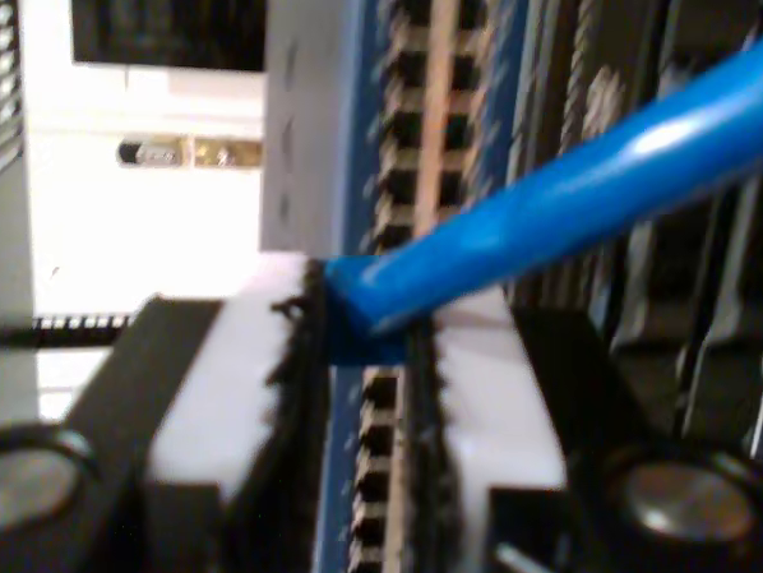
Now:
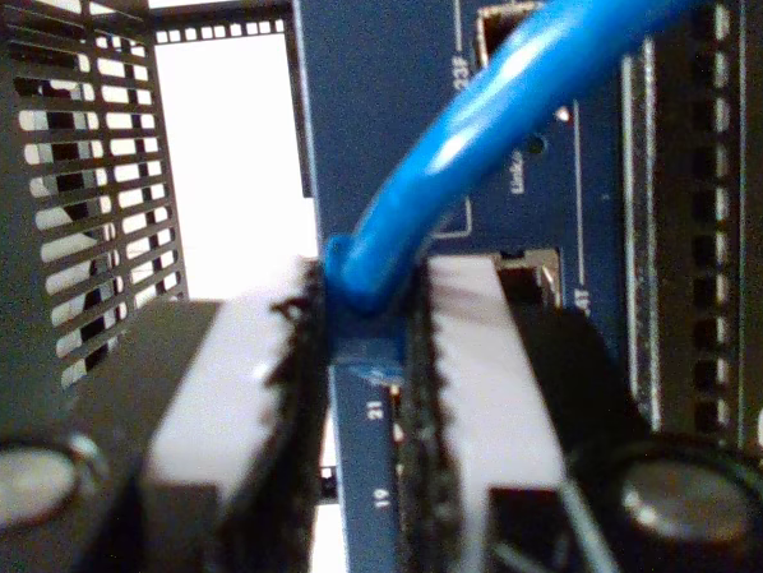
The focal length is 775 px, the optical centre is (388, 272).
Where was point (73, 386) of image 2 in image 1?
out of view
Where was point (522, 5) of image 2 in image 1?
out of view
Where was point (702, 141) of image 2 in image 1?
out of view
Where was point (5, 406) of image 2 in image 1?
out of view
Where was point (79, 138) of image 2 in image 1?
out of view
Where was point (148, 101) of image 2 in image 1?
out of view
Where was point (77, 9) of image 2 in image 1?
out of view
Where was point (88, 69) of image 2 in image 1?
out of view
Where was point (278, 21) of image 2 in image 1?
out of view
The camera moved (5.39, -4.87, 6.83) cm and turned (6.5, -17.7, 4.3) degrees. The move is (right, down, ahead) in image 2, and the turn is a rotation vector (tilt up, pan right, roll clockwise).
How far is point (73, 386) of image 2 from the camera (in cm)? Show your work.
Match in image 1: out of view, so can't triangulate
Estimated depth ~ 35.3 cm
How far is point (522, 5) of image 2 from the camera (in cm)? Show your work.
Match in image 1: out of view, so can't triangulate
Estimated depth ~ 10.5 cm
